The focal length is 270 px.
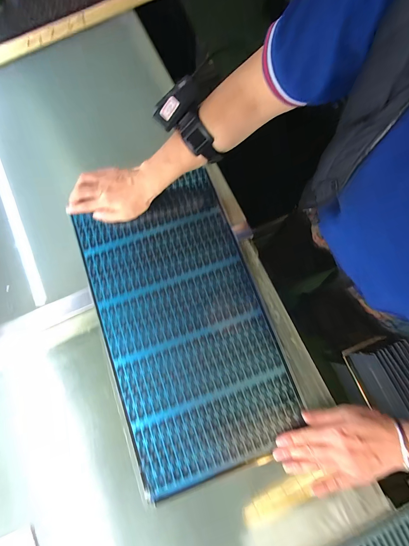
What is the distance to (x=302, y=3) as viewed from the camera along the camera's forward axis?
0.822 feet

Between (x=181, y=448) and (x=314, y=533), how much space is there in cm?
22.0

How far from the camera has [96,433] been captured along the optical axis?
38.8 centimetres

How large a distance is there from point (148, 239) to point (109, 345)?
18.8 centimetres

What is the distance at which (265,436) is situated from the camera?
0.399 m

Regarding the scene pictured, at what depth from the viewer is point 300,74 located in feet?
0.878

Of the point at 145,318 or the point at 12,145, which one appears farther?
the point at 12,145

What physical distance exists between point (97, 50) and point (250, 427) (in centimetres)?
88.2

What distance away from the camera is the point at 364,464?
35.2cm

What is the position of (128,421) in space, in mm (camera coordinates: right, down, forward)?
(-116, 223, 389)

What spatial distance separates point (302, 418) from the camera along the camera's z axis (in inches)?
15.90

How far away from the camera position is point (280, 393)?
414mm

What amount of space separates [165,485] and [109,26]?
91.0 cm

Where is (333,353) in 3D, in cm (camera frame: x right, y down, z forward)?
(55.4, 35.1, 118.8)

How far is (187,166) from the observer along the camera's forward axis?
1.369 feet

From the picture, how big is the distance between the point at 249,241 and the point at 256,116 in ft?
0.621

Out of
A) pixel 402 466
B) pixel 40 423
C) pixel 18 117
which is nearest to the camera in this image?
pixel 402 466

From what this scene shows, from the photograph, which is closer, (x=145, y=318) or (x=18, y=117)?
(x=145, y=318)

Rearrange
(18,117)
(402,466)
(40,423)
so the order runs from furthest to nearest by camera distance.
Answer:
(18,117), (40,423), (402,466)

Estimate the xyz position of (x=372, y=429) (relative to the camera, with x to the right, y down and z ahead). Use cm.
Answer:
(21.5, 20.2, 35.5)

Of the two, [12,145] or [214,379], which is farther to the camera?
[12,145]

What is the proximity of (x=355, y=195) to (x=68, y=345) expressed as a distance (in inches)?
17.11

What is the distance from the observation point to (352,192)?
260 millimetres
